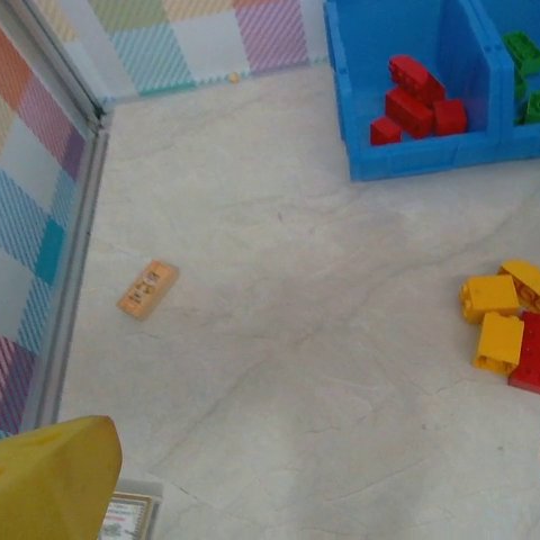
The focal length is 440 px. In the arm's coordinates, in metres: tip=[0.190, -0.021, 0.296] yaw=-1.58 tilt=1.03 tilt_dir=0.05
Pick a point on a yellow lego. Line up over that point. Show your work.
Yellow lego: pixel (485, 293)
Going straight down, the gripper lands at: (365, 521)
Gap right in the image: about 0.113 m
Gap up in the image: about 0.169 m
Image right, in the arm's axes = (cos(yaw), sin(yaw)) = (cos(-1.58), sin(-1.58)) = (-0.009, -1.000)
Image up, in the arm's axes = (-sin(yaw), cos(yaw)) = (1.000, -0.009)
Move = gap right * image right + gap up * image up = 0.113 * (-0.009, -1.000) + 0.169 * (1.000, -0.009) = (0.168, -0.115) m
New position = tip + move = (0.190, -0.021) + (0.168, -0.115) = (0.358, -0.136) m
Distance to move = sqrt(0.168^2 + (-0.115)^2) = 0.204 m
Already lined up (within 0.02 m)? 0.204 >= 0.02, so no
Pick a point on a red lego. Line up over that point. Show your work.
Red lego: pixel (536, 374)
Going straight down, the gripper lands at: (365, 521)
Gap right in the image: about 0.142 m
Gap up in the image: about 0.099 m
Image right, in the arm's axes = (cos(yaw), sin(yaw)) = (cos(-1.58), sin(-1.58)) = (-0.009, -1.000)
Image up, in the arm's axes = (-sin(yaw), cos(yaw)) = (1.000, -0.009)
Move = gap right * image right + gap up * image up = 0.142 * (-0.009, -1.000) + 0.099 * (1.000, -0.009) = (0.098, -0.143) m
New position = tip + move = (0.190, -0.021) + (0.098, -0.143) = (0.288, -0.164) m
Distance to move = sqrt(0.098^2 + (-0.143)^2) = 0.173 m
Already lined up (within 0.02 m)? 0.173 >= 0.02, so no
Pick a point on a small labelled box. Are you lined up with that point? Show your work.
Small labelled box: pixel (145, 293)
Going straight down, the gripper lands at: (365, 521)
Gap right in the image: about -0.208 m
Gap up in the image: about 0.202 m
Image right, in the arm's axes = (cos(yaw), sin(yaw)) = (cos(-1.58), sin(-1.58)) = (-0.009, -1.000)
Image up, in the arm's axes = (-sin(yaw), cos(yaw)) = (1.000, -0.009)
Move = gap right * image right + gap up * image up = -0.208 * (-0.009, -1.000) + 0.202 * (1.000, -0.009) = (0.204, 0.206) m
New position = tip + move = (0.190, -0.021) + (0.204, 0.206) = (0.394, 0.185) m
Distance to move = sqrt(0.204^2 + 0.206^2) = 0.290 m
Lined up (within 0.02 m)? 0.290 >= 0.02, so no
